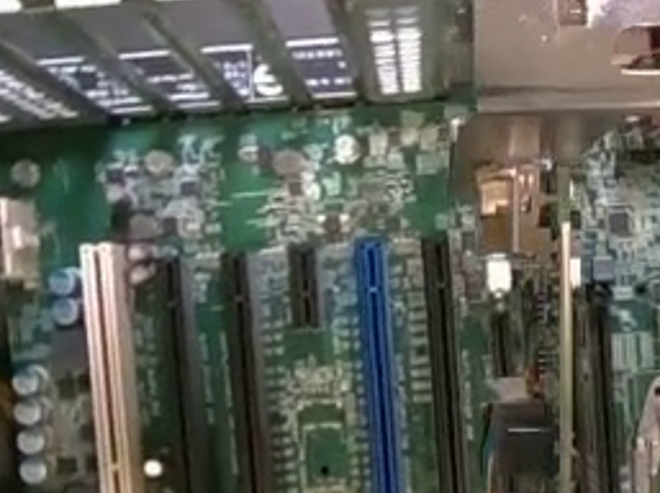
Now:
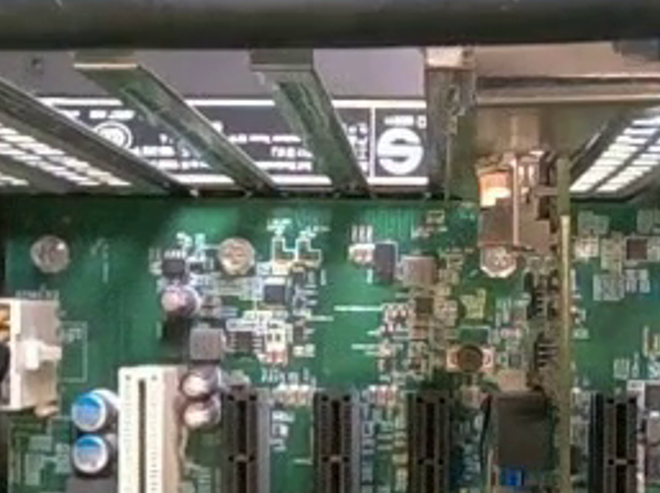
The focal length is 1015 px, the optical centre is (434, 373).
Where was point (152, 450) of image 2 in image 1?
[108, 303]
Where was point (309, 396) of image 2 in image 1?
[218, 259]
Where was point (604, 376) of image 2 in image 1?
[430, 227]
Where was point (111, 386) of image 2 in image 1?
[76, 262]
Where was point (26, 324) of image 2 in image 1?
[12, 217]
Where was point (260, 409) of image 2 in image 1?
[183, 269]
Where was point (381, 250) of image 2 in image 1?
[262, 150]
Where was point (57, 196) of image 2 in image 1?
[27, 131]
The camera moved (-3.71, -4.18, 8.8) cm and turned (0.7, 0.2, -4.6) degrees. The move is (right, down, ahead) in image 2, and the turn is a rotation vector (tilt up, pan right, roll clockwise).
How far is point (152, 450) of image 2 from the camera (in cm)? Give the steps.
In image 1: (108, 303)
Lens distortion: small
Without the rotation = (108, 303) rotated by (-0.7, -0.2, 4.6) degrees = (111, 289)
Disparity in y = 289 - 450 = -161 px
Pixels from centre = 289 - 373 = -84 px
Depth = (focal length · move down - pixels from centre · move ahead) / disparity = (1015 · (-4.18) - (-84) · 8.8) / (-161) = (-4242.7 - (-739.2)) / (-161) = -3503.5 / (-161) = 21.8 cm
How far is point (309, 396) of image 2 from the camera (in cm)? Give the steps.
In image 1: (218, 259)
Lens distortion: small
Without the rotation = (218, 259) rotated by (-0.7, -0.2, 4.6) degrees = (224, 254)
Disparity in y = 254 - 396 = -142 px
Pixels from centre = 254 - 373 = -119 px
Depth = (focal length · move down - pixels from centre · move ahead) / disparity = (1015 · (-4.18) - (-119) · 8.8) / (-142) = (-4242.7 - (-1047.2)) / (-142) = -3195.5 / (-142) = 22.5 cm
